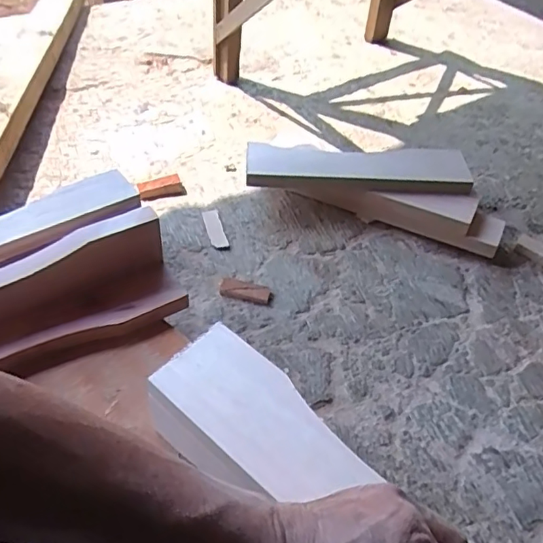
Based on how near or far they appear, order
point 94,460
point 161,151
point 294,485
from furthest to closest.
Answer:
point 161,151, point 294,485, point 94,460

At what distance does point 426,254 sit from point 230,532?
57.0cm

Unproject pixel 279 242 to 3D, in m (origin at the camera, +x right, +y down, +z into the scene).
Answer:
(0.012, -0.042, 0.758)

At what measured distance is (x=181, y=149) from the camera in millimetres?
895

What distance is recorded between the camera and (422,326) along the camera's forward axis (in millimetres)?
667

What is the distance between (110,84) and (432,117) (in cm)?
63.1

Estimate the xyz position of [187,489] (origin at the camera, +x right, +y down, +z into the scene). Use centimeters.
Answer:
(-4.4, 11.4, 27.3)

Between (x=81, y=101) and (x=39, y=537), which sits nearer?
(x=39, y=537)

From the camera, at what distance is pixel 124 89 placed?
1014 mm

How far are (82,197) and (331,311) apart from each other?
0.348 metres

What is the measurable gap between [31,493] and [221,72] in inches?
37.43

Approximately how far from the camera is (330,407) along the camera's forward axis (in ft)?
1.920

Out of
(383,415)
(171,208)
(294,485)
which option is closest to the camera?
(294,485)

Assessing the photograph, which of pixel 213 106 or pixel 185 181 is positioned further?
pixel 213 106

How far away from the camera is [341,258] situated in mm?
743

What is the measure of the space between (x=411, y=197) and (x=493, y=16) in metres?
0.930

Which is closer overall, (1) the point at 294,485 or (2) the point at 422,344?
(1) the point at 294,485

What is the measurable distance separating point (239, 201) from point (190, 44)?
533 mm

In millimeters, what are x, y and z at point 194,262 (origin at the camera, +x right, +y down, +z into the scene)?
(-106, -13, 722)

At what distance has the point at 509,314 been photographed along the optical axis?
69.0cm

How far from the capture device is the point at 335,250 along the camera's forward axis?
0.752 m

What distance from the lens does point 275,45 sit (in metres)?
1.174

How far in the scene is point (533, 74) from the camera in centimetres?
116.1
